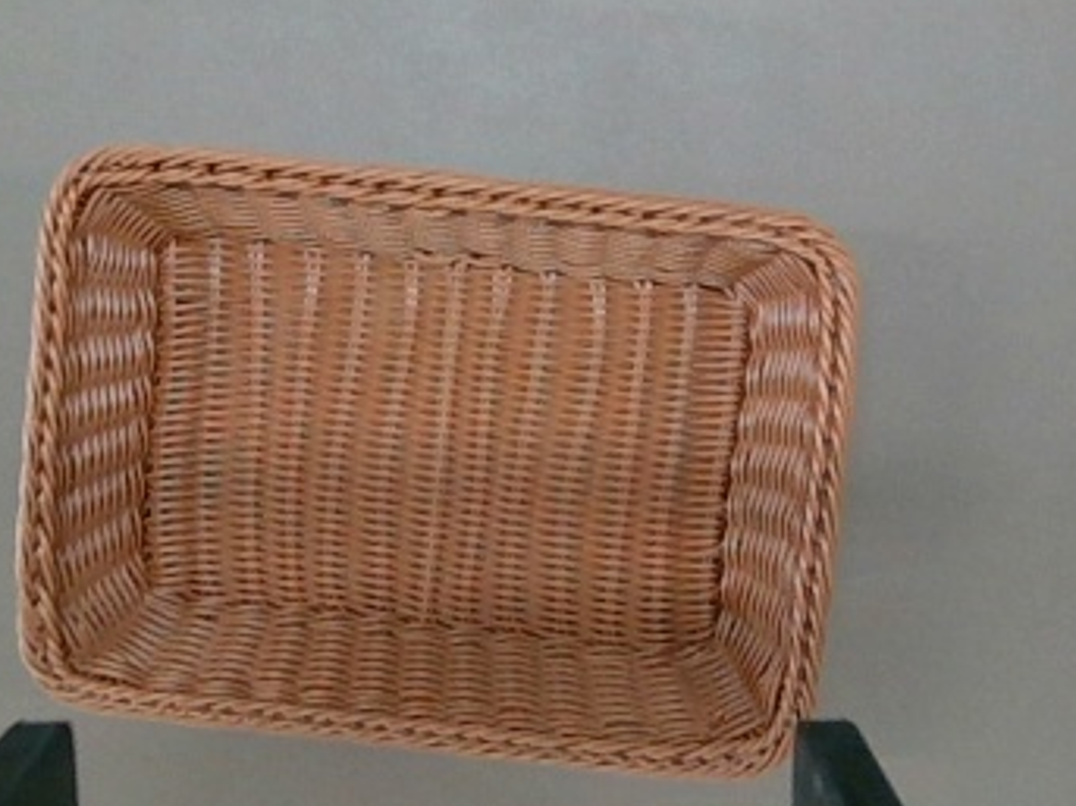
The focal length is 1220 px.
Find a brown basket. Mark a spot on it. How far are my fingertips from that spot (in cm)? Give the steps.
Where the fingertips would meet: pixel (438, 749), depth ≈ 16.4 cm
Brown basket: pixel (447, 189), depth ≈ 48.4 cm
Ahead = object depth - fingertip depth = 48.4 - 16.4 = 32.0 cm
Right of the fingertips ≈ -1.7 cm
Down from the fingertips ≈ -10.2 cm
Straight-line distance = √(ahead² + right² + down²) = √(32.0² + (-1.7)² + (-10.2)²) = 33.6 cm
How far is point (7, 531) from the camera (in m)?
0.589
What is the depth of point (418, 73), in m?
0.572
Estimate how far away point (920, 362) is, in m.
0.578
